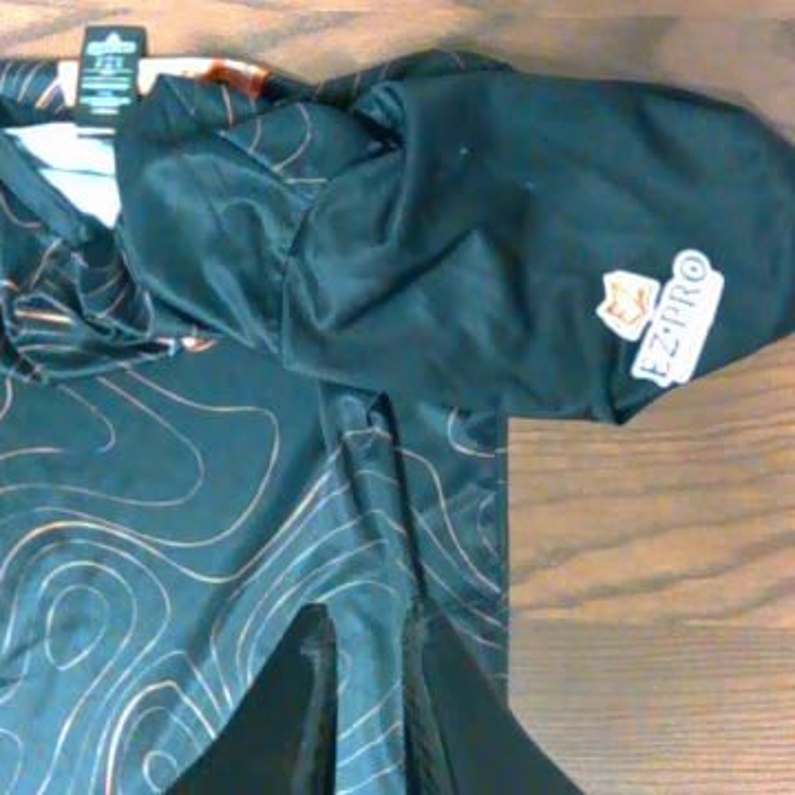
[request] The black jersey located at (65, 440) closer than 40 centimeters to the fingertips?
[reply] Yes.
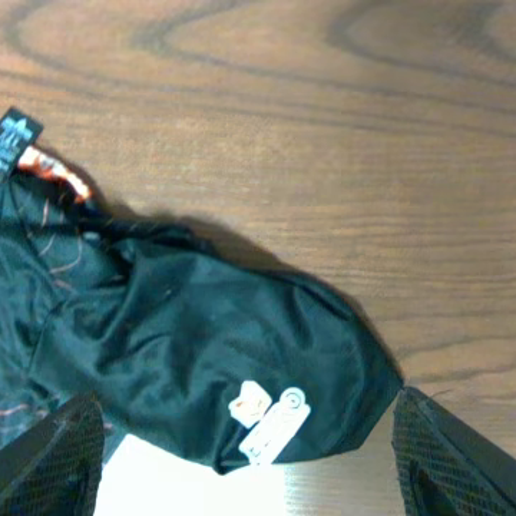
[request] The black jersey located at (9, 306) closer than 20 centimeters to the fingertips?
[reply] No.
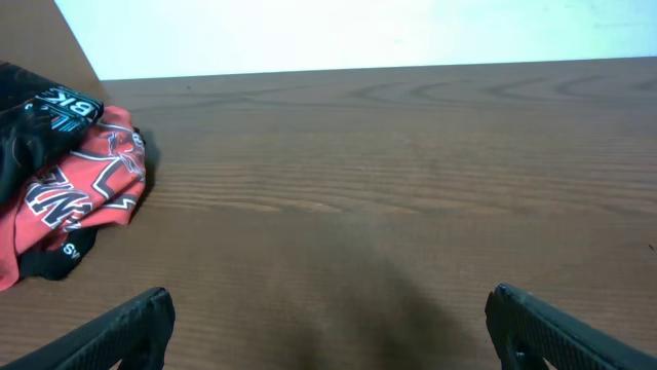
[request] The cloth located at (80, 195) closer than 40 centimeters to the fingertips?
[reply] Yes.
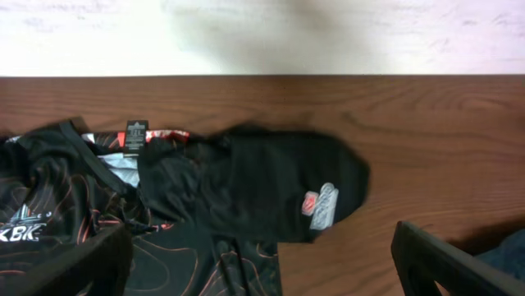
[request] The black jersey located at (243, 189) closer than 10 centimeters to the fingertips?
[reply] No.
